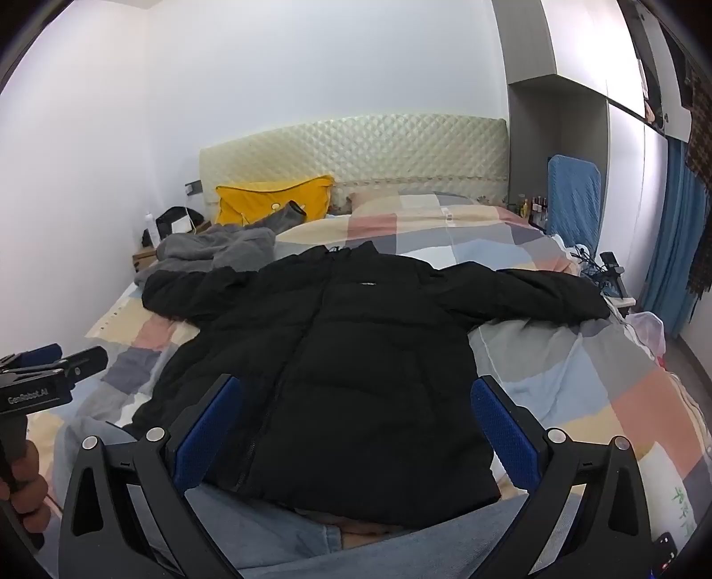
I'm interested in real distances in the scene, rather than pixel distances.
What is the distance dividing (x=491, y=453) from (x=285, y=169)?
1.452 metres

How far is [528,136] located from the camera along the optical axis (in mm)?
1094

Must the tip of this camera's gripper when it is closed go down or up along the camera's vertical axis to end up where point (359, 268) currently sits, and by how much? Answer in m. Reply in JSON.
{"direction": "up", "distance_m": 0.108}

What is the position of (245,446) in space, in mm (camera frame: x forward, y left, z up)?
(265, 125, -173)

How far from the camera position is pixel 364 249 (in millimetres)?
762

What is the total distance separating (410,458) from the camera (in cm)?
25.4

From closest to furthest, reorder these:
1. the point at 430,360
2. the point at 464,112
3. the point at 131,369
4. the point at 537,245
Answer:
the point at 430,360, the point at 131,369, the point at 537,245, the point at 464,112

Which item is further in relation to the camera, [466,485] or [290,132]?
[290,132]

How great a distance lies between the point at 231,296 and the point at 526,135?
162.3cm

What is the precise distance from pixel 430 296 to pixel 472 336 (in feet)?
0.409

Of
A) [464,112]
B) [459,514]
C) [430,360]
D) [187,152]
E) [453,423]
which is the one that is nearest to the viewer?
[459,514]

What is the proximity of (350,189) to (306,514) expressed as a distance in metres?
1.368

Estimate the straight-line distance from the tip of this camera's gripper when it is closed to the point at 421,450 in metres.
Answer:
0.206

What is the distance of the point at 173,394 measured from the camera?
355 millimetres

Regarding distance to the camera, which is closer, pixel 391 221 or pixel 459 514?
pixel 459 514

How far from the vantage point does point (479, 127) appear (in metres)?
1.112

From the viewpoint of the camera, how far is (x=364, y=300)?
1.820ft

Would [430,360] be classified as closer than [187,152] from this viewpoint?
Yes

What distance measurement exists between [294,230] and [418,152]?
0.761 metres

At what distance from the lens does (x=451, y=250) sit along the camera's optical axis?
798mm

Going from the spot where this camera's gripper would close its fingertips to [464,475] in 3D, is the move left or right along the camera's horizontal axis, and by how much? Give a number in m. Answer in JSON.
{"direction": "right", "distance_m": 0.115}

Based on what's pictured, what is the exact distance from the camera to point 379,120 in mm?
1164

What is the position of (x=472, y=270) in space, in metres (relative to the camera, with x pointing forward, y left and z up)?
(0.563, -0.264, 0.060)

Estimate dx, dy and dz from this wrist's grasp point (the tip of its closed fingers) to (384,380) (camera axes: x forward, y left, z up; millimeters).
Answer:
(241, -42, -80)

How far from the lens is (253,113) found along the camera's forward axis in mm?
1220

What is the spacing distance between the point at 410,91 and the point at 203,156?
1218 millimetres

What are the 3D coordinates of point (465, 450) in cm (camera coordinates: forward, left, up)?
(25.7, -12.8, -17.4)
